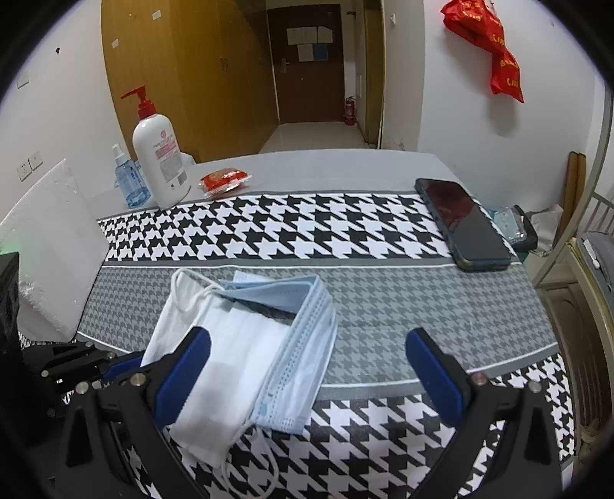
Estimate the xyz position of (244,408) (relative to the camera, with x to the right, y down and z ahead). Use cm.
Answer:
(-4.1, 9.6, 12.7)

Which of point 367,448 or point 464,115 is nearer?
point 367,448

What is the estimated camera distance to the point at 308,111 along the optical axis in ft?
10.259

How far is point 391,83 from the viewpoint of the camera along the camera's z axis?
1221mm

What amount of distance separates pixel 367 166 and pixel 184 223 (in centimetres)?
28.8

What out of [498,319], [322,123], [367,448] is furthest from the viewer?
[322,123]

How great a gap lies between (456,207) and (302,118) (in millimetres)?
3693

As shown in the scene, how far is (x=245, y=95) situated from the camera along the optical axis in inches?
72.55

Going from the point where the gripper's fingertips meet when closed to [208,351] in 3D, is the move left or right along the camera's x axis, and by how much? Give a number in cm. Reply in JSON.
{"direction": "left", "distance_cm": 5.1}

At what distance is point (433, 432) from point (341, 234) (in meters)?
0.198

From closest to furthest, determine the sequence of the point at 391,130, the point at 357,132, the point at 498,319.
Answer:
the point at 498,319 → the point at 391,130 → the point at 357,132

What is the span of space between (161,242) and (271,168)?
21.0 cm

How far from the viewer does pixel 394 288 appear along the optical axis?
189mm

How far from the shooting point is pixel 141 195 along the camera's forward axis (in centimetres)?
34.2

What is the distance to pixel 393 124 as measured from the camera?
1368 millimetres

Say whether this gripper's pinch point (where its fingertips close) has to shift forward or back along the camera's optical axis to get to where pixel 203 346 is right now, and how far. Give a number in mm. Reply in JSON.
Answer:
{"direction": "back", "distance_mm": 30}

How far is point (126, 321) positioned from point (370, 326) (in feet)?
0.757

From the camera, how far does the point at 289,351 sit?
0.124 metres

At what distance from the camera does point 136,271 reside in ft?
0.745

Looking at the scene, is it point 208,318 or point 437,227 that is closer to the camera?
point 208,318

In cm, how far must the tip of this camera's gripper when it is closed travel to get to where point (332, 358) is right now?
4.2

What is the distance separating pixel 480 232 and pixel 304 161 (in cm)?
29.1

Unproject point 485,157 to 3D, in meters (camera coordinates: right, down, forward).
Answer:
(1.024, -0.600, 0.967)

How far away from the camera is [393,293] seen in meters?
0.185

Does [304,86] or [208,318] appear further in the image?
[304,86]

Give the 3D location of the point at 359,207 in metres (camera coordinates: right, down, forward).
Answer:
(0.062, -0.064, 0.270)

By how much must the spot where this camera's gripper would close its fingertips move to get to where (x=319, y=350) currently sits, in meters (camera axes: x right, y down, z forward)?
(0.006, 0.019, 0.010)
